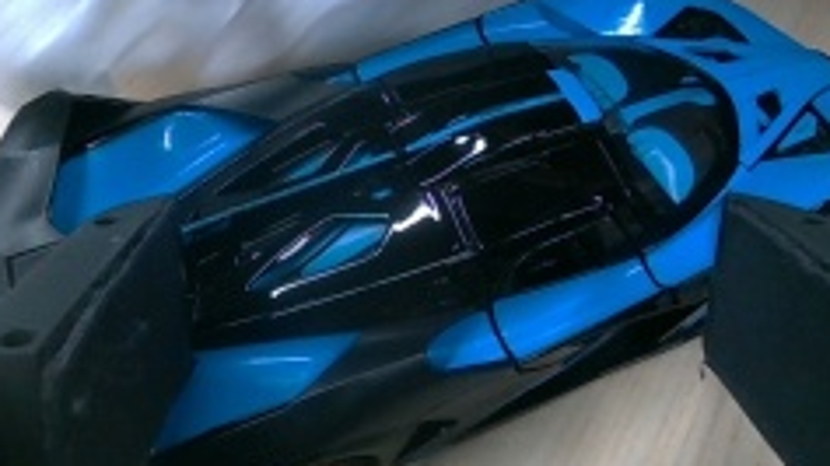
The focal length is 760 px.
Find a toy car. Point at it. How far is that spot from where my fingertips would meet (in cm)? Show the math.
Where the fingertips would meet: pixel (443, 239), depth ≈ 11.2 cm
Toy car: pixel (450, 197), depth ≈ 9.1 cm
Ahead = object depth − fingertip depth = 9.1 − 11.2 = -2.1 cm
Right of the fingertips ≈ -0.1 cm
Down from the fingertips ≈ -0.6 cm
Distance = √(ahead² + right² + down²) = √((-2.1)² + (-0.1)² + (-0.6)²) = 2.2 cm
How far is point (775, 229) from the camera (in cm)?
8.0
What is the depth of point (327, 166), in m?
0.094
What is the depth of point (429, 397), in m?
0.095
